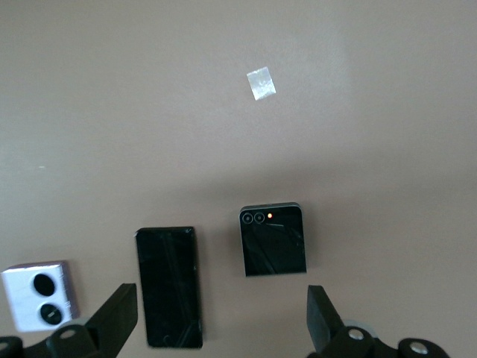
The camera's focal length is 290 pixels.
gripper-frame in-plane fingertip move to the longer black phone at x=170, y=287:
0.076 m to the left, then 0.082 m down
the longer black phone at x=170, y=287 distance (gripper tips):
0.211 m
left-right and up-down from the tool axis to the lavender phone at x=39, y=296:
0.244 m to the left, then 0.099 m down
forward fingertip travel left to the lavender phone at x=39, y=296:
0.189 m
